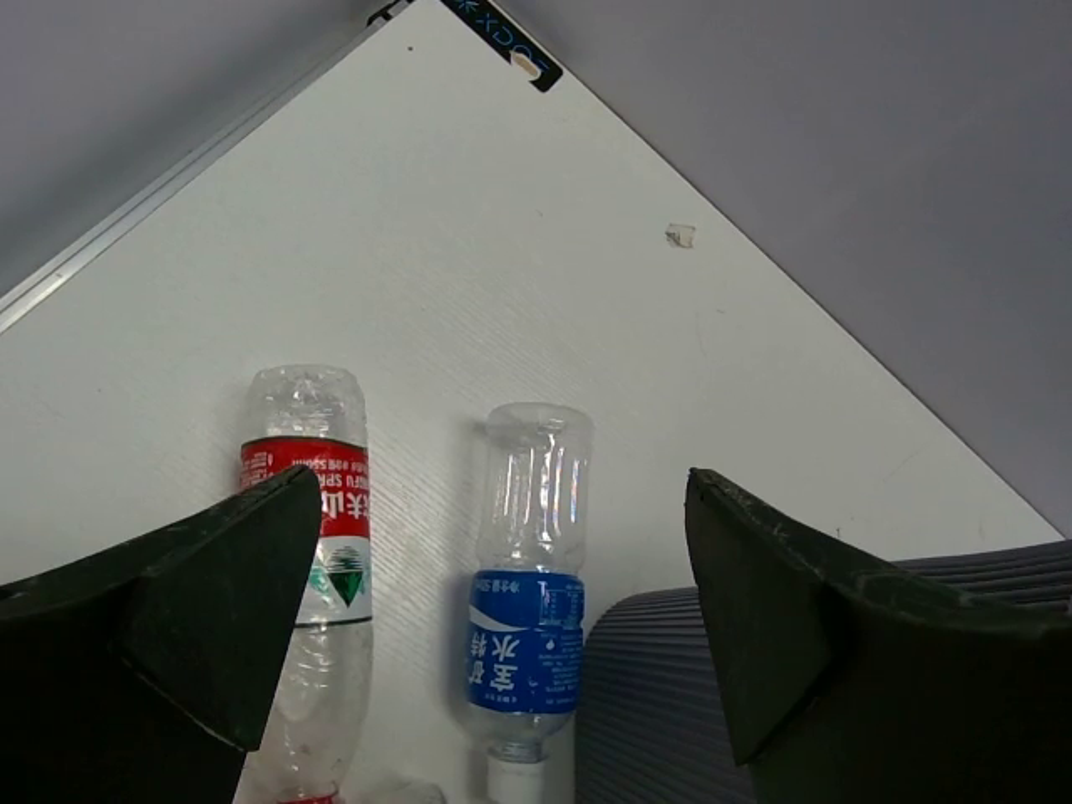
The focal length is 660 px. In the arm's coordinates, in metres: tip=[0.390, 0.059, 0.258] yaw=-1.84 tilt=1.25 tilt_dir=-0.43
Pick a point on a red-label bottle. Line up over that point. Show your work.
Red-label bottle: pixel (345, 561)
Where the gripper would land: (346, 560)
Error right in the image ≈ 0.000 m
Error up in the image ≈ -0.001 m
Image right, in the arm's axes = (cos(yaw), sin(yaw)) = (cos(-1.84), sin(-1.84)) = (-0.266, -0.964)
Image up, in the arm's axes = (-sin(yaw), cos(yaw)) = (0.964, -0.266)
Move = error right * image right + error up * image up = 0.000 * (-0.266, -0.964) + (-0.001) * (0.964, -0.266) = (-0.001, 0.000) m
Goal = tip + move = (0.390, 0.059) + (-0.001, 0.000) = (0.389, 0.059) m
Distance to move = sqrt((-0.001)^2 + 0.000^2) = 0.001 m
Lined up before the move (within 0.02 m)? 0.001 < 0.02, so yes
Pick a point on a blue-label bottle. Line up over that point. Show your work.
Blue-label bottle: pixel (533, 570)
Where the gripper would land: (346, 560)
Error right in the image ≈ 0.099 m
Error up in the image ≈ -0.001 m
Image right, in the arm's axes = (cos(yaw), sin(yaw)) = (cos(-1.84), sin(-1.84)) = (-0.266, -0.964)
Image up, in the arm's axes = (-sin(yaw), cos(yaw)) = (0.964, -0.266)
Move = error right * image right + error up * image up = 0.099 * (-0.266, -0.964) + (-0.001) * (0.964, -0.266) = (-0.027, -0.095) m
Goal = tip + move = (0.390, 0.059) + (-0.027, -0.095) = (0.363, -0.036) m
Distance to move = sqrt((-0.027)^2 + (-0.095)^2) = 0.099 m
Lined up before the move (within 0.02 m)? 0.099 >= 0.02, so no
